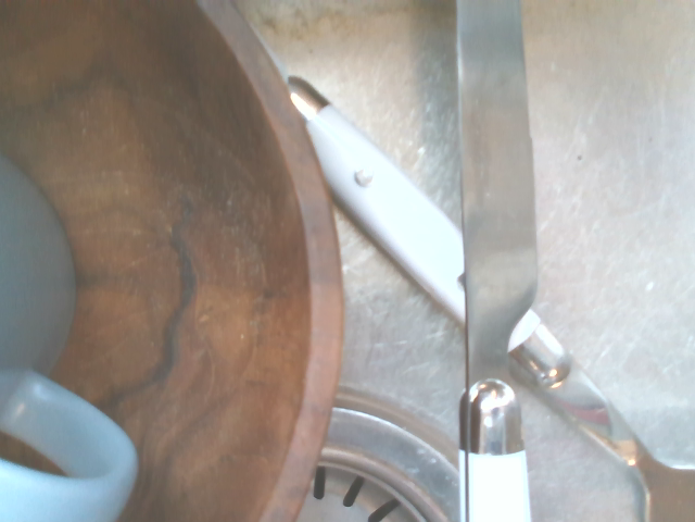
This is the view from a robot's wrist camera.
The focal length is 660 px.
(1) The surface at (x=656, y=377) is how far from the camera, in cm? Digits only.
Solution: 17.0
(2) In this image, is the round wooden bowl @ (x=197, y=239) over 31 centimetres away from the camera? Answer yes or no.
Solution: No
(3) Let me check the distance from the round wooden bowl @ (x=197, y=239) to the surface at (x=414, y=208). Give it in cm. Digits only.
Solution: 5.5
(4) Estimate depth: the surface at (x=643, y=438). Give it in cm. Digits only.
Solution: 16.9
